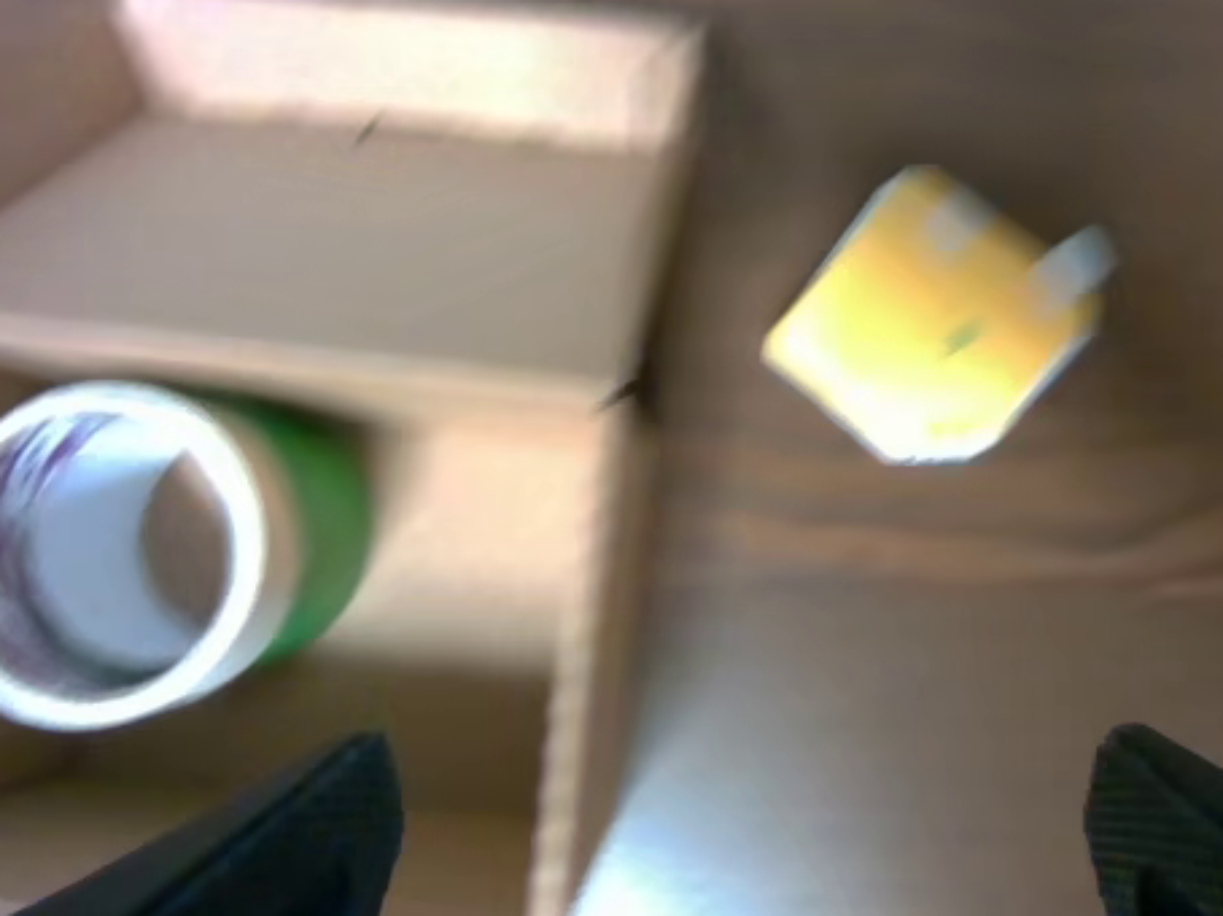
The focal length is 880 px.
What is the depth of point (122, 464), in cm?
28.7
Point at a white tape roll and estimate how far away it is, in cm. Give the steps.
Pixel: (74, 650)
Opposite edges: (67, 389), (148, 713)
Size in pixels = √((148 − 67)² + (713 − 389)²) = 334 px
True size ≈ 9.1 cm
Distance from the camera = focal length × true size ÷ size in pixels = 880 × 9.1 ÷ 334 = 24.0 cm
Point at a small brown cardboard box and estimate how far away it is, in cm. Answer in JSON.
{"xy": [311, 203], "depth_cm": 26.6}
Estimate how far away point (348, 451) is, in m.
0.308
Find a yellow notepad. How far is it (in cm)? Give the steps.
Pixel: (941, 319)
Opposite edges: (844, 234), (1044, 385)
Size in pixels = √((1044 − 844)² + (385 − 234)²) = 251 px
True size ≈ 8.5 cm
Distance from the camera = focal length × true size ÷ size in pixels = 880 × 8.5 ÷ 251 = 29.8 cm
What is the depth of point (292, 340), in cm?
22.1
